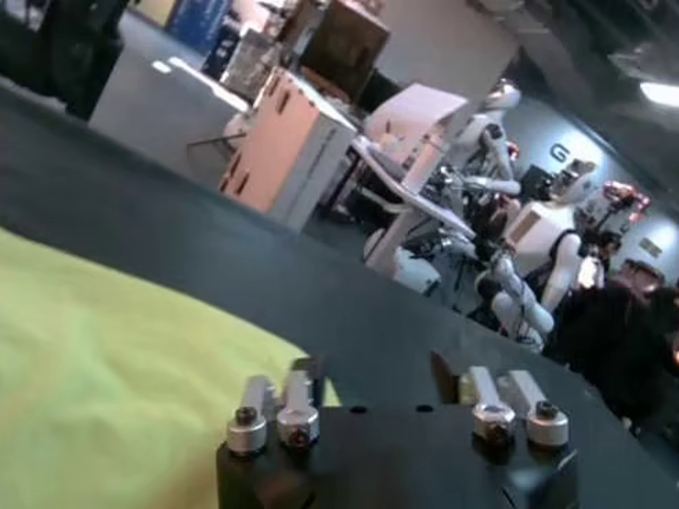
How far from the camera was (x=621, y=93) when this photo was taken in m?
6.77

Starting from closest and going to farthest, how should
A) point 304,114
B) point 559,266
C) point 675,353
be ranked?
point 304,114 < point 559,266 < point 675,353

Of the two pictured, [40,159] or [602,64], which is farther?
[602,64]

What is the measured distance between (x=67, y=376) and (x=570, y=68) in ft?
27.84

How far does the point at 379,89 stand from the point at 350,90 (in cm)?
155.6

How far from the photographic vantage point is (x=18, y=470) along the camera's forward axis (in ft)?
0.61

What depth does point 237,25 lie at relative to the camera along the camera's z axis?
6.82 m

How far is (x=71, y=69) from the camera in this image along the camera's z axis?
157.6cm

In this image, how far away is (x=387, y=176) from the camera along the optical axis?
1.47 m

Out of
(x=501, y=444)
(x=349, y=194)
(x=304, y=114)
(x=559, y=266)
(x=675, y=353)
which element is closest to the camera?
(x=501, y=444)

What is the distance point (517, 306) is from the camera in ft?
6.00

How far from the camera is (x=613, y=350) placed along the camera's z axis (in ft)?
9.37

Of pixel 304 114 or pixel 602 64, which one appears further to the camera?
pixel 602 64

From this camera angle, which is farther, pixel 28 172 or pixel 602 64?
pixel 602 64

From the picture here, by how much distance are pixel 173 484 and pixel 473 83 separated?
8.95 m

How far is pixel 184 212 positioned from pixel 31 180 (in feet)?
0.42

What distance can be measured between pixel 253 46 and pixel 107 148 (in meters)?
6.13

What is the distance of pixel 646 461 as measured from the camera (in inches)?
24.10

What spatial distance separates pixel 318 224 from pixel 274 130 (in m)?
1.98

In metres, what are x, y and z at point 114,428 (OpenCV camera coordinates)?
(-0.108, 0.083, 0.222)

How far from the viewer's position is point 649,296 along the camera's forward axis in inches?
110.51

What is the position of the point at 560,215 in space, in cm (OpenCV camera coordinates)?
(99.0, -17.6, 197.4)

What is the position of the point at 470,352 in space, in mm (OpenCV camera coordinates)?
(170, 126, 577)
